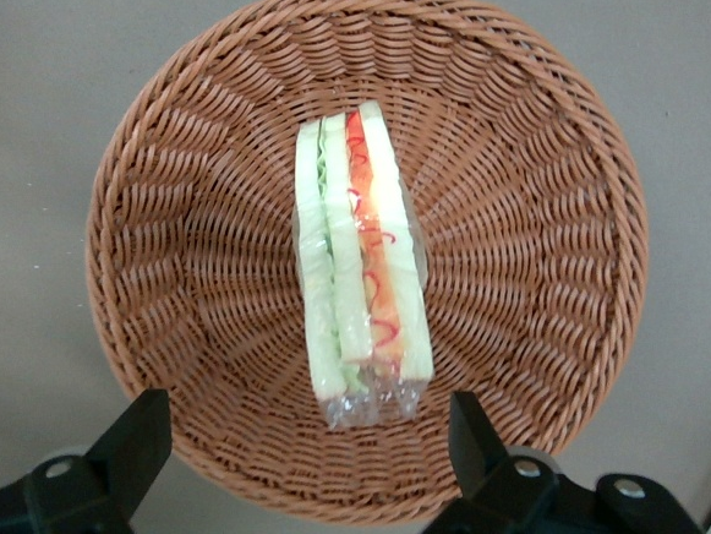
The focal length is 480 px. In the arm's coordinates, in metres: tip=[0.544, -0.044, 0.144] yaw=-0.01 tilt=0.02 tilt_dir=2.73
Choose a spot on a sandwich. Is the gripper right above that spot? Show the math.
Sandwich: pixel (357, 265)
Going straight down, the gripper lands at: (316, 382)
Gap right in the picture ≈ 0.017 m
Gap up in the picture ≈ 0.038 m
Picture right, in the arm's axes = (cos(yaw), sin(yaw)) = (cos(-0.01), sin(-0.01)) = (1.000, -0.010)
Picture up, in the arm's axes = (-sin(yaw), cos(yaw)) = (0.010, 1.000)
Move = gap right × picture right + gap up × picture up = 0.017 × (1.000, -0.010) + 0.038 × (0.010, 1.000) = (0.017, 0.038) m
Target = tip + move = (0.544, -0.044) + (0.017, 0.038) = (0.561, -0.006) m
Length of the move = √(0.017² + 0.038²) = 0.042 m
Lined up (within 0.02 m)? 0.042 ≥ 0.02, so no
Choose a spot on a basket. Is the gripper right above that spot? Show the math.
Basket: pixel (173, 178)
Going straight down, the gripper lands at: (316, 382)
Gap right in the picture ≈ -0.086 m
Gap up in the picture ≈ 0.074 m
Picture right, in the arm's axes = (cos(yaw), sin(yaw)) = (cos(-0.01), sin(-0.01)) = (1.000, -0.010)
Picture up, in the arm's axes = (-sin(yaw), cos(yaw)) = (0.010, 1.000)
Move = gap right × picture right + gap up × picture up = -0.086 × (1.000, -0.010) + 0.074 × (0.010, 1.000) = (-0.085, 0.075) m
Target = tip + move = (0.544, -0.044) + (-0.085, 0.075) = (0.459, 0.031) m
Length of the move = √((-0.085)² + 0.075²) = 0.113 m
Lined up (within 0.02 m)? 0.113 ≥ 0.02, so no
